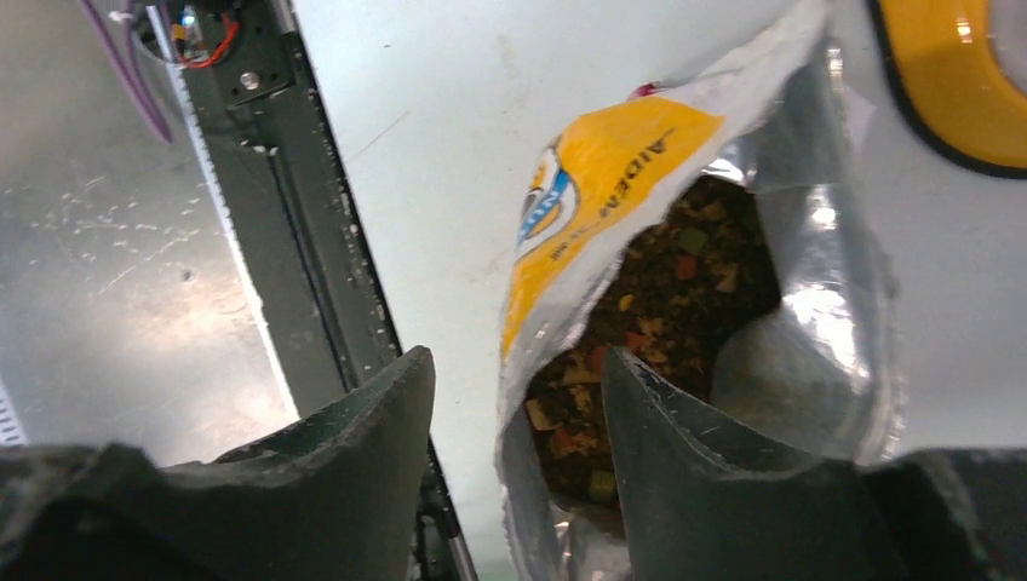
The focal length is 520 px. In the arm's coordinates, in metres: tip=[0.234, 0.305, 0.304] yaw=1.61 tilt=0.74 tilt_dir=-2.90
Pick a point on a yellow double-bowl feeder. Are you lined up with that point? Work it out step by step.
Yellow double-bowl feeder: at (960, 99)
Where the gripper would land if lowered straight down: (585, 255)
Gap right in the picture ~ 0.254 m
Gap up in the picture ~ 0.110 m
Picture right, in the arm's axes = (cos(yaw), sin(yaw)) = (cos(1.61), sin(1.61)) = (-0.039, 0.999)
Picture up, in the arm's axes = (-sin(yaw), cos(yaw)) = (-0.999, -0.039)
Move = gap right * picture right + gap up * picture up = 0.254 * (-0.039, 0.999) + 0.110 * (-0.999, -0.039) = (-0.120, 0.249) m
Target = tip + move = (0.234, 0.305) + (-0.120, 0.249) = (0.114, 0.554) m
Distance to move = sqrt((-0.120)**2 + 0.249**2) = 0.276 m
Lined up (within 0.02 m)? 0.276 >= 0.02, so no
